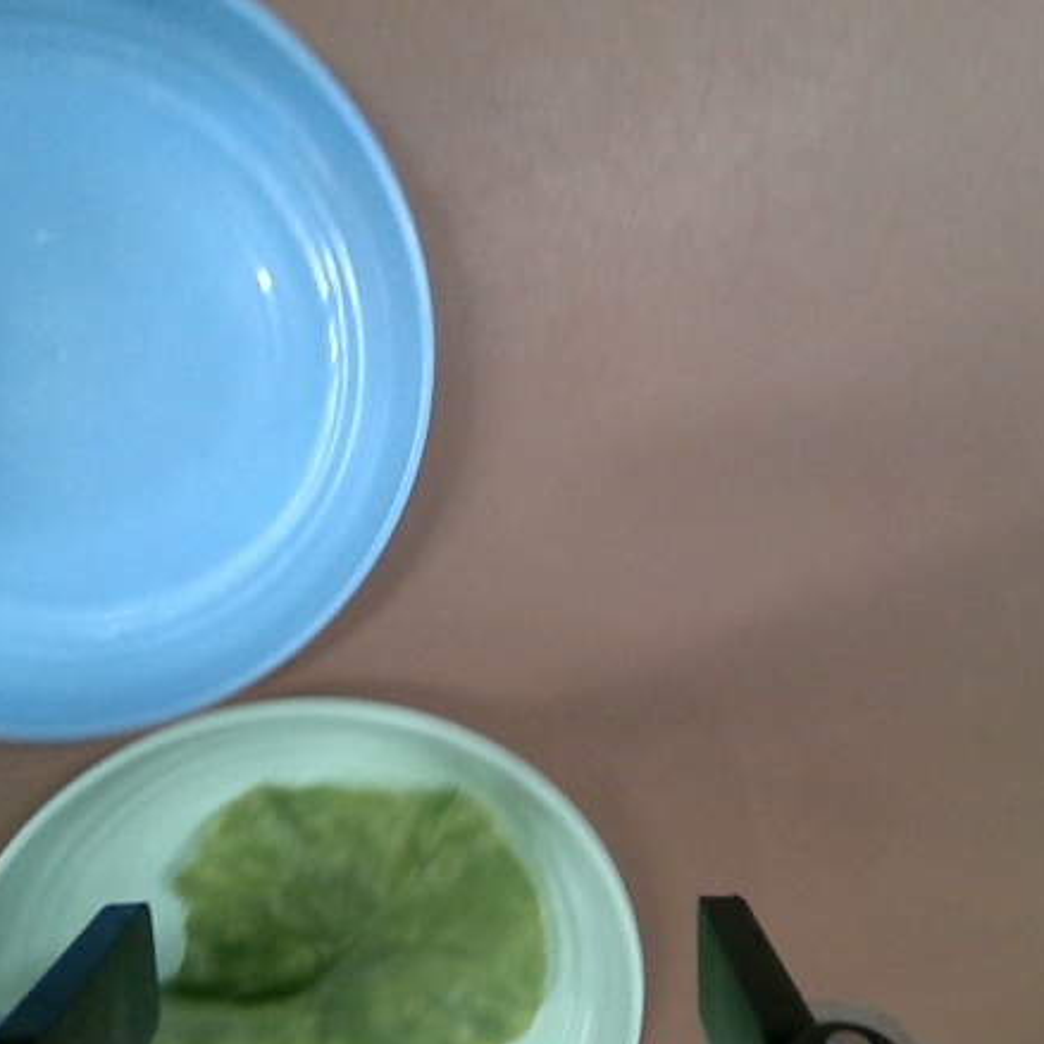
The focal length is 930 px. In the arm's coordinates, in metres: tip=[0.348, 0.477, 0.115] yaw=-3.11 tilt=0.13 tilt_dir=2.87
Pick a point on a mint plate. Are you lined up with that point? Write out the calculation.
Mint plate: at (597, 916)
Spot straight below the gripper: (407, 734)
Offset right in the picture ~ 0.055 m
Offset up in the picture ~ -0.060 m
Picture right, in the arm's axes = (cos(yaw), sin(yaw)) = (cos(-3.11), sin(-3.11)) = (-1.000, -0.032)
Picture up, in the arm's axes = (-sin(yaw), cos(yaw)) = (0.032, -1.000)
Move = offset right * picture right + offset up * picture up = 0.055 * (-1.000, -0.032) + (-0.060) * (0.032, -1.000) = (-0.057, 0.058) m
New position = tip + move = (0.348, 0.477) + (-0.057, 0.058) = (0.291, 0.535) m
Distance to move = sqrt((-0.057)**2 + 0.058**2) = 0.081 m
Lined up (within 0.02 m)? 0.081 >= 0.02, so no
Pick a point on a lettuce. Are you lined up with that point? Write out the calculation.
Lettuce: at (351, 952)
Spot straight below the gripper: (407, 734)
Offset right in the picture ~ -0.018 m
Offset up in the picture ~ -0.072 m
Picture right, in the arm's axes = (cos(yaw), sin(yaw)) = (cos(-3.11), sin(-3.11)) = (-1.000, -0.032)
Picture up, in the arm's axes = (-sin(yaw), cos(yaw)) = (0.032, -1.000)
Move = offset right * picture right + offset up * picture up = -0.018 * (-1.000, -0.032) + (-0.072) * (0.032, -1.000) = (0.016, 0.073) m
New position = tip + move = (0.348, 0.477) + (0.016, 0.073) = (0.364, 0.550) m
Distance to move = sqrt(0.016**2 + 0.073**2) = 0.075 m
Lined up (within 0.02 m)? 0.075 >= 0.02, so no
